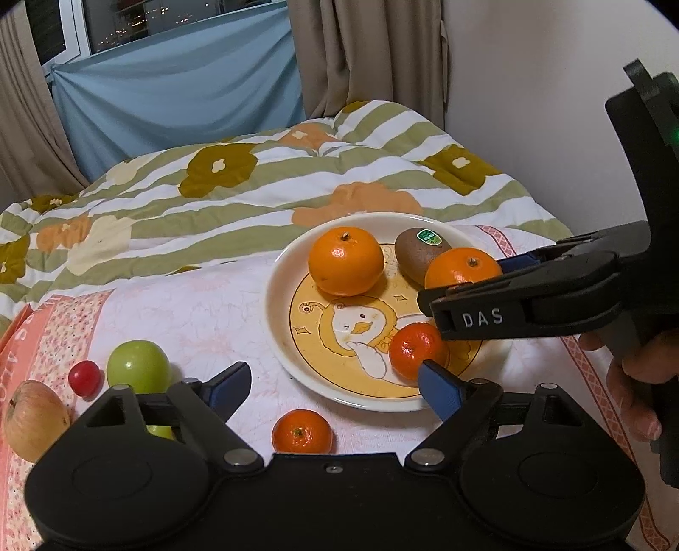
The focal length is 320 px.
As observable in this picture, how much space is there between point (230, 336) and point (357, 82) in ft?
3.64

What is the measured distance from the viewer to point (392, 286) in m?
0.28

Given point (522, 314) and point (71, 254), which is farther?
point (71, 254)

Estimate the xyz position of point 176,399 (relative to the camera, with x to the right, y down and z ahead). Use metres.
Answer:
(-0.051, 0.033, 0.089)

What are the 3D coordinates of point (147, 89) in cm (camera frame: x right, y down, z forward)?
(-83.2, -91.3, 100.2)

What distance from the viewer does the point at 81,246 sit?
70.3 cm

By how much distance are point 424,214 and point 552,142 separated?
1.846 ft

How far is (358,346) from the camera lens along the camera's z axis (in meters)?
0.24

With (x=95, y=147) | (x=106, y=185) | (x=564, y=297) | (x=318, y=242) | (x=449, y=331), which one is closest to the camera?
(x=564, y=297)

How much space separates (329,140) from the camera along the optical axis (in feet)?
3.33

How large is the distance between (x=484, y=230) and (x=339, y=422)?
0.27m

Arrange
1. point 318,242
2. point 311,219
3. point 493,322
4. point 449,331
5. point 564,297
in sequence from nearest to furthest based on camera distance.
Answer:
point 564,297 → point 493,322 → point 449,331 → point 318,242 → point 311,219

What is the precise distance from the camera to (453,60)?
990 mm

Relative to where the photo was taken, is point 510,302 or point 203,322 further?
point 203,322

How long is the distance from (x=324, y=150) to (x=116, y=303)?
819 mm

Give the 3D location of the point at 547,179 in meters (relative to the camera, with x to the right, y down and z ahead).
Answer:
(0.689, -0.373, 0.806)

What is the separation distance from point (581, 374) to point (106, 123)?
1751 mm

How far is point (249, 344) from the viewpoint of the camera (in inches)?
9.94

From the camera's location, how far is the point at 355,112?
1012mm

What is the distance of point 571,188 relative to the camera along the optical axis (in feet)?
2.34

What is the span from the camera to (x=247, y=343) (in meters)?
0.25

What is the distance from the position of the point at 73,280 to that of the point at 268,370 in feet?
2.52

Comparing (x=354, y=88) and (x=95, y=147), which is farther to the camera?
(x=95, y=147)
